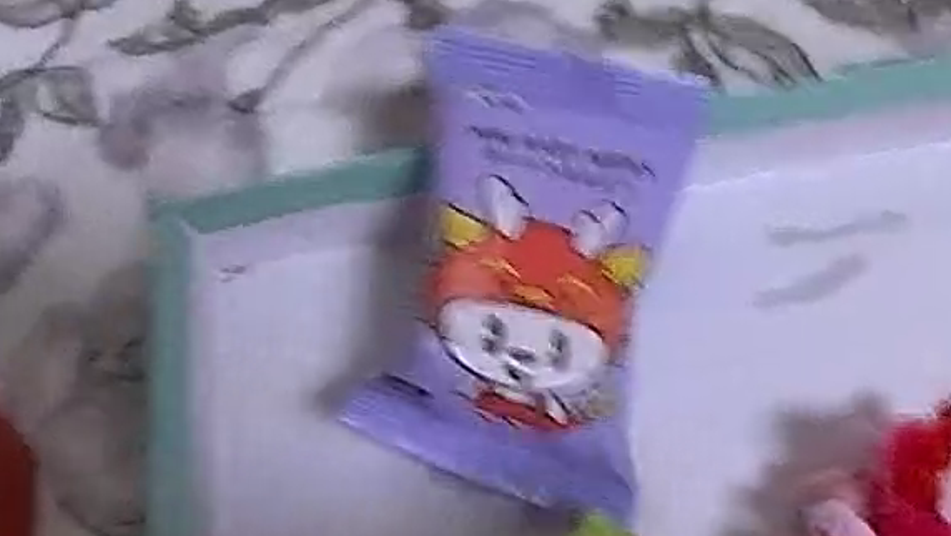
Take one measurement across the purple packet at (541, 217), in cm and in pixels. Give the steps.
Real size ≈ 9.7 cm
Opposite edges: (480, 481), (579, 56)
Size in pixels = sqrt((579 - 480)^2 + (481 - 56)^2) = 436 px
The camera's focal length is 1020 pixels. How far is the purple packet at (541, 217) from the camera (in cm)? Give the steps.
Depth = focal length * real size / size in pixels = 1020 * 9.7 / 436 = 22.7 cm
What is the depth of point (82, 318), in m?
0.251
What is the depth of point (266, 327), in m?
0.244
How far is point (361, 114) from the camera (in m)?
0.281
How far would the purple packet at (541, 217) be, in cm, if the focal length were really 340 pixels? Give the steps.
Depth = focal length * real size / size in pixels = 340 * 9.7 / 436 = 7.6 cm
